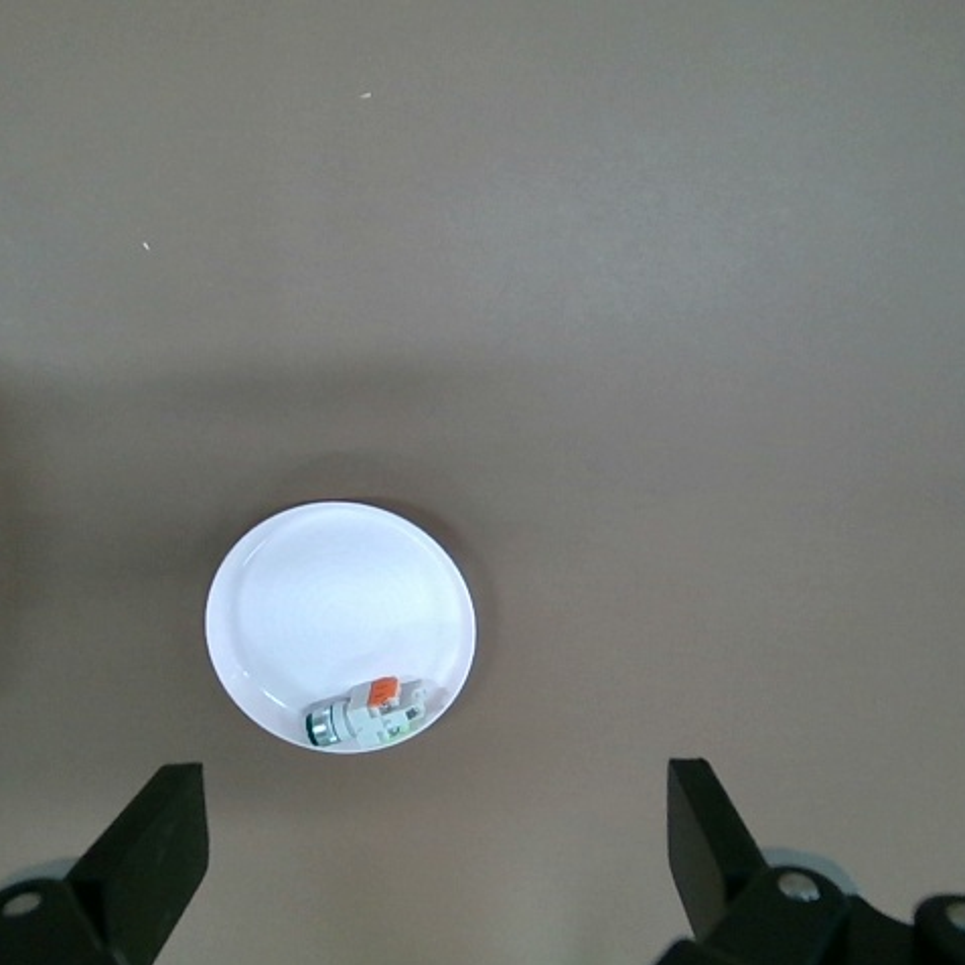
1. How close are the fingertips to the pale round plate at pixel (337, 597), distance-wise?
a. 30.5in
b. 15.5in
b
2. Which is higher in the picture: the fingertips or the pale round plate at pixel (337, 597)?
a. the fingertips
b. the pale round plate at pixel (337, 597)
b
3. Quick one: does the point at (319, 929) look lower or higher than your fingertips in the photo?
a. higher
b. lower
b
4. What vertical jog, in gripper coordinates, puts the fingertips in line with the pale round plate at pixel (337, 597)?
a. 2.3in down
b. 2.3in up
a
